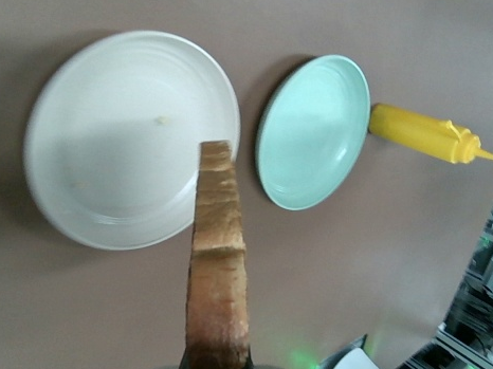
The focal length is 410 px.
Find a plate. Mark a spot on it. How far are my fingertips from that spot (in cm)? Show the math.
Where the fingertips would meet: pixel (219, 348), depth ≈ 16.4 cm
Plate: pixel (123, 115), depth ≈ 36.1 cm
Forward = object depth - fingertip depth = 36.1 - 16.4 = 19.7 cm
Right of the fingertips ≈ -9.8 cm
Down from the fingertips ≈ -13.1 cm
Distance = √(forward² + right² + down²) = √(19.7² + (-9.8)² + (-13.1)²) = 25.6 cm
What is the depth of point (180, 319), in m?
0.521
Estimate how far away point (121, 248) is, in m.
0.395
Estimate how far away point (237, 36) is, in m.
0.414
